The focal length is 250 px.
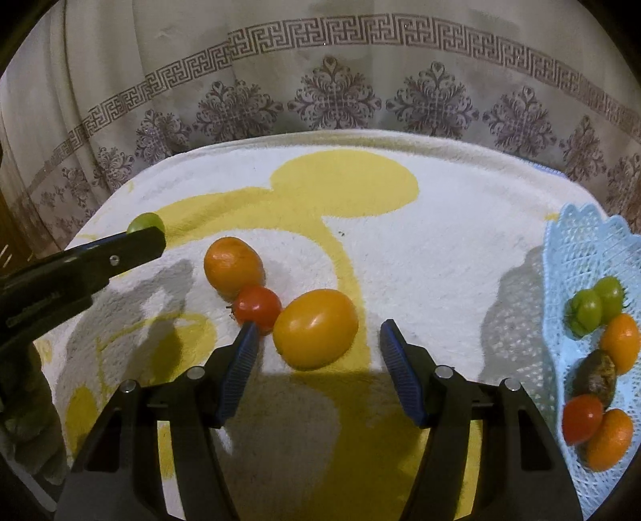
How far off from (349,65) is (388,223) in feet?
0.878

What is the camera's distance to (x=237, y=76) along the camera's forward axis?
28.0cm

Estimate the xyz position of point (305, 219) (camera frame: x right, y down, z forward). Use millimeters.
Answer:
(-11, -35, 194)

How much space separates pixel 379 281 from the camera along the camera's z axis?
0.148 m

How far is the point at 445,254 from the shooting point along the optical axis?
15.4cm

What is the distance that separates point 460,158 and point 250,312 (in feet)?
0.880

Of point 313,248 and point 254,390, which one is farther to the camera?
point 313,248

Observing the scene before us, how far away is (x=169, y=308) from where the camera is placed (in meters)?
0.154

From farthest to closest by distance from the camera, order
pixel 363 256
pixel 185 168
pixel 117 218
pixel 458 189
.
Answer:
pixel 185 168 > pixel 117 218 > pixel 458 189 > pixel 363 256

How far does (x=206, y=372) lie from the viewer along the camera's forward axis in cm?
7.4

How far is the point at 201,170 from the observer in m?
0.283

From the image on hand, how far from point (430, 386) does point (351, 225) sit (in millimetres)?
133

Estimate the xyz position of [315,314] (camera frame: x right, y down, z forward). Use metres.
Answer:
(-0.002, 0.023, 0.109)

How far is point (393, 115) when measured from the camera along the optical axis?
1.010 feet

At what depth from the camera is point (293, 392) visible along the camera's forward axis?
0.370ft

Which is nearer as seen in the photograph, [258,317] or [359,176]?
[258,317]

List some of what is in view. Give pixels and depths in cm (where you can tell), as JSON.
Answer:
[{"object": "patterned beige curtain", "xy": [320, 80], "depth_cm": 29.3}, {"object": "light blue lattice basket", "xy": [581, 248]}, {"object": "red tomato", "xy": [258, 307], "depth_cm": 12.7}, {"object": "yellow-orange tomato", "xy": [315, 328], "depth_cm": 10.5}]

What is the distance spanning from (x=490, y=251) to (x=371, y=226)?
0.306 feet
